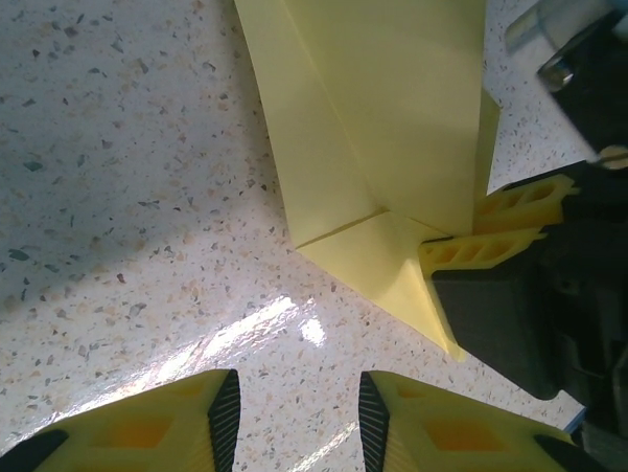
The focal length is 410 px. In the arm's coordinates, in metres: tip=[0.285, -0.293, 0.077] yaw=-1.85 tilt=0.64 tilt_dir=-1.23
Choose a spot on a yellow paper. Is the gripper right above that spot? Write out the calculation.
Yellow paper: at (369, 75)
Spot straight below the gripper: (207, 314)
Offset right in the image ≈ 0.048 m
Offset up in the image ≈ 0.084 m
Image right, in the arm's axes = (cos(yaw), sin(yaw)) = (cos(-1.85), sin(-1.85)) = (-0.276, -0.961)
Image up, in the arm's axes = (-sin(yaw), cos(yaw)) = (0.961, -0.276)
Move = offset right × image right + offset up × image up = 0.048 × (-0.276, -0.961) + 0.084 × (0.961, -0.276) = (0.067, -0.069) m
Target = tip + move = (0.285, -0.293) + (0.067, -0.069) = (0.352, -0.362) m
Length of the move = √(0.067² + (-0.069)²) = 0.096 m
Lined up (within 0.02 m)? 0.096 ≥ 0.02, so no
